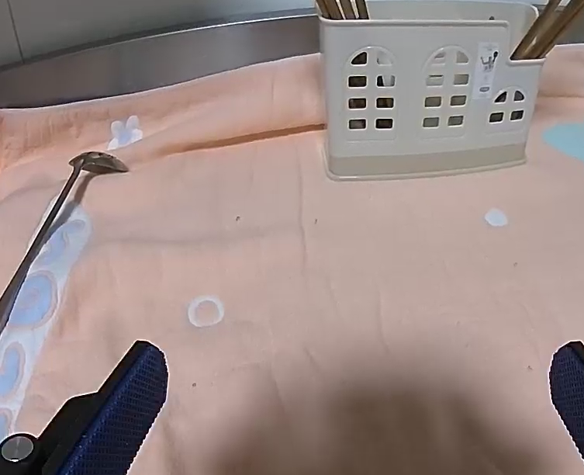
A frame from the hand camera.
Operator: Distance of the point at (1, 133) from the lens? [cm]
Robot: 46.0
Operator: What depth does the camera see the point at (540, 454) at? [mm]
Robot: 214
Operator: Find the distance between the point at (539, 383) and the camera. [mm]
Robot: 247
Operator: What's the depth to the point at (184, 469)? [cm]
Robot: 23.3
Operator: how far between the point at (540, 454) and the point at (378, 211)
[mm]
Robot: 226
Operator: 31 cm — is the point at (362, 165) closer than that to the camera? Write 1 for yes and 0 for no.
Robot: 0
